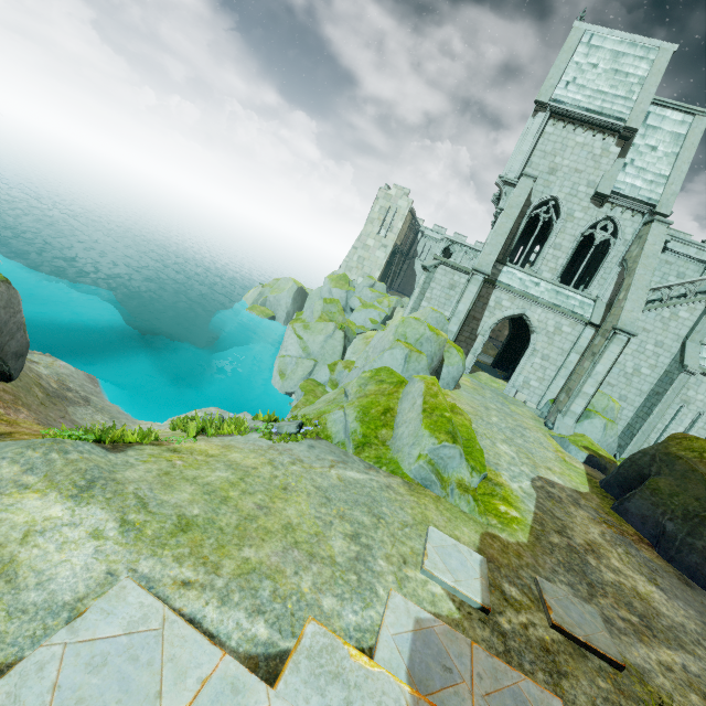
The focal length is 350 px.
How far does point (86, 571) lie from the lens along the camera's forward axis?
337 cm

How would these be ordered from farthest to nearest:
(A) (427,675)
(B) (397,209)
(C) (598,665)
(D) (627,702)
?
(B) (397,209)
(C) (598,665)
(D) (627,702)
(A) (427,675)

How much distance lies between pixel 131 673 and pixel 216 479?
269 centimetres

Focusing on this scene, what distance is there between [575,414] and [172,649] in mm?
18853

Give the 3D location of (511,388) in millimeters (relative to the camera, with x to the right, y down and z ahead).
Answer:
(9775, 2214, 21797)

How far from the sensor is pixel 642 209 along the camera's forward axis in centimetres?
1922

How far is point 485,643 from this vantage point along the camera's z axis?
442cm

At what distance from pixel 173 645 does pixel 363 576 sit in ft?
7.82

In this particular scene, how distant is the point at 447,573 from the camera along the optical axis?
5102 millimetres

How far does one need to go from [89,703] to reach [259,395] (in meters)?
25.1

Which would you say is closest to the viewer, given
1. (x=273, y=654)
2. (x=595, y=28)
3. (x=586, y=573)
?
(x=273, y=654)

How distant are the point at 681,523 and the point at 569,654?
747 centimetres

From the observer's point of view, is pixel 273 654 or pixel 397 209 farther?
pixel 397 209

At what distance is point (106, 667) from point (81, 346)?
28.0m

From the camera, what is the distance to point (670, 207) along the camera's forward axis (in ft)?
61.1

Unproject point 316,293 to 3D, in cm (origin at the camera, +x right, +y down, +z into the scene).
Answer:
(-508, -811, 4850)

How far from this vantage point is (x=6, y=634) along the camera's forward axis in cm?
275

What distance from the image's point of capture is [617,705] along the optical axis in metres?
4.37

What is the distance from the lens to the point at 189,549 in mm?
3988

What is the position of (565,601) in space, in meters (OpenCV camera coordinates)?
(3.41, 4.00, 5.68)

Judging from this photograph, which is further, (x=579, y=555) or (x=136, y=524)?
(x=579, y=555)

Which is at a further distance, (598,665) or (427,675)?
(598,665)

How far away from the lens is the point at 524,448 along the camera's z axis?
43.2 feet
